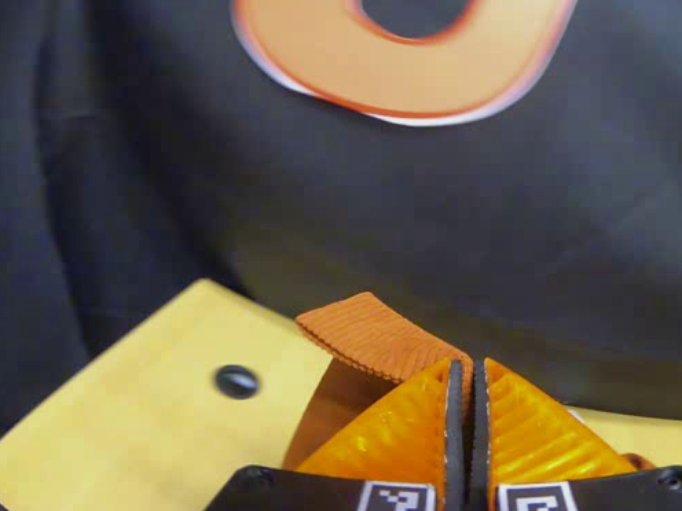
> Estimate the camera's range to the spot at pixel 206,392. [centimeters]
45 cm
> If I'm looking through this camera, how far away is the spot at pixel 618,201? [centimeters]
28 cm
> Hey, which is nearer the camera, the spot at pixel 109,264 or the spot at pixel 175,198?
the spot at pixel 175,198
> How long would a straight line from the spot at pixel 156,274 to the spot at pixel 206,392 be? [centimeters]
23 cm
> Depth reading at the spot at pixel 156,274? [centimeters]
59 cm
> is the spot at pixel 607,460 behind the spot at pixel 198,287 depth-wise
no
